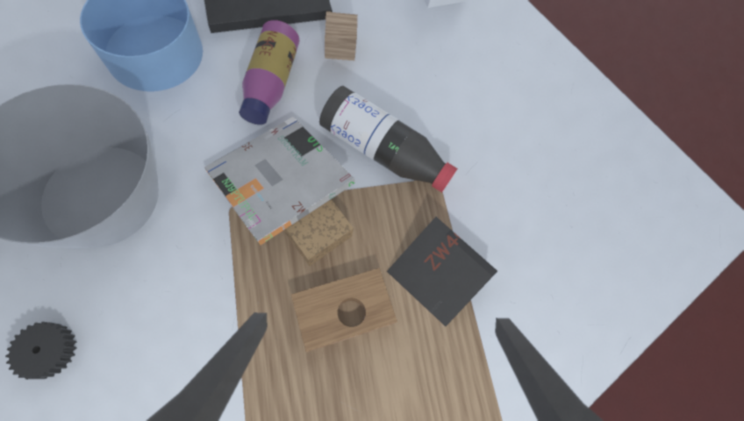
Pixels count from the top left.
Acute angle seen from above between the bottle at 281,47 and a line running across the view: 79°
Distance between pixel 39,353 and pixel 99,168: 18 centimeters
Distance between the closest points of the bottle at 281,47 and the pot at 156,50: 6 centimeters
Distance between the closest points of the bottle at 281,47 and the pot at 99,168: 9 centimeters
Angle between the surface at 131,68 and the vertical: 0°
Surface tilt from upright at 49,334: 90°
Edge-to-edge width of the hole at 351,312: 3 centimeters
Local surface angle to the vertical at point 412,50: 90°
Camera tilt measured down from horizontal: 68°
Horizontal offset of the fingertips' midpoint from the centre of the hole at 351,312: 3 centimeters
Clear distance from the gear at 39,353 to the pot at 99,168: 6 centimeters
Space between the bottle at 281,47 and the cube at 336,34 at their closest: 3 centimeters
